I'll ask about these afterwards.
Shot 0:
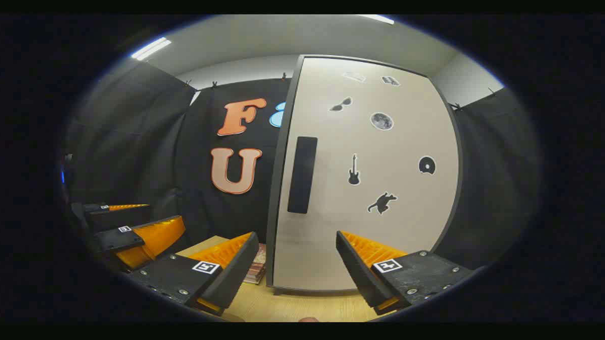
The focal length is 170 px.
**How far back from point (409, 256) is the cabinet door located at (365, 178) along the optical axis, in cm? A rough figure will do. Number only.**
20

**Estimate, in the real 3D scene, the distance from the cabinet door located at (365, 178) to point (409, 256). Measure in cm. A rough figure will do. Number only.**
20

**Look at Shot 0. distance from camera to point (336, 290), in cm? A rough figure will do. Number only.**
24

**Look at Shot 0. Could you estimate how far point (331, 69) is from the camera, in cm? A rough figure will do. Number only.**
31

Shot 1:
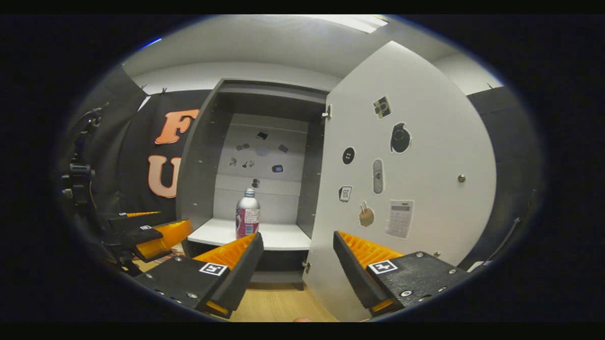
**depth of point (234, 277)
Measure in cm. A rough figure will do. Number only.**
6

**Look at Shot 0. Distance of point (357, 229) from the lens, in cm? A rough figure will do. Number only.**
25

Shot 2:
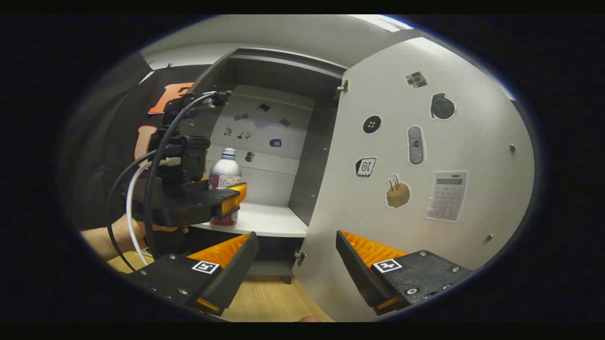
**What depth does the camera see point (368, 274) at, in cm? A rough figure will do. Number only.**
7

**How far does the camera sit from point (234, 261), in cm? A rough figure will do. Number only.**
9

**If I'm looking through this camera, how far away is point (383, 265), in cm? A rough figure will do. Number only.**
7

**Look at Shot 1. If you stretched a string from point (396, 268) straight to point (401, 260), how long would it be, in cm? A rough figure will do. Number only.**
1

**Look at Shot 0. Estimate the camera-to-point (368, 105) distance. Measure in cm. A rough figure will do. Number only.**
28

